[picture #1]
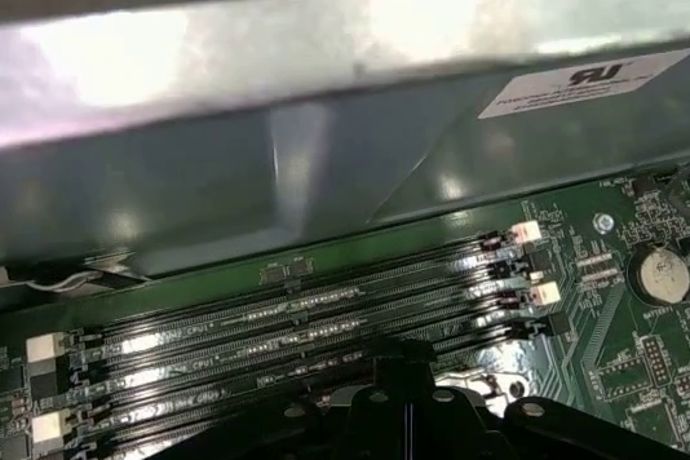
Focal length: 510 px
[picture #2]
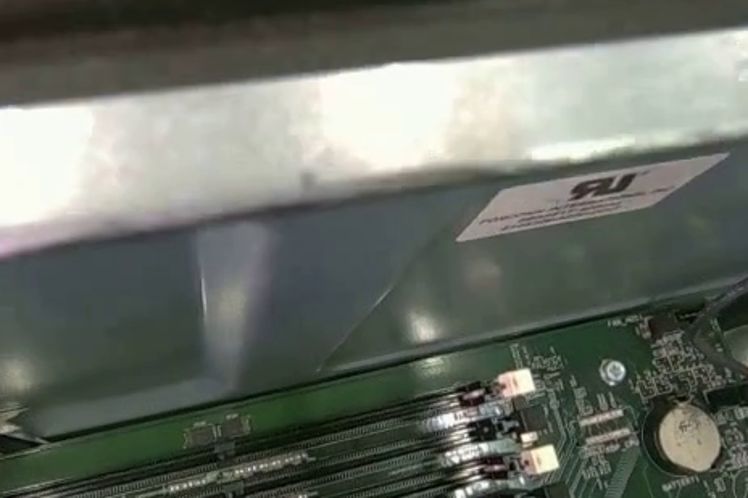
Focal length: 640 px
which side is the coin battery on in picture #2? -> Right.
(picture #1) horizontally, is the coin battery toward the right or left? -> Right.
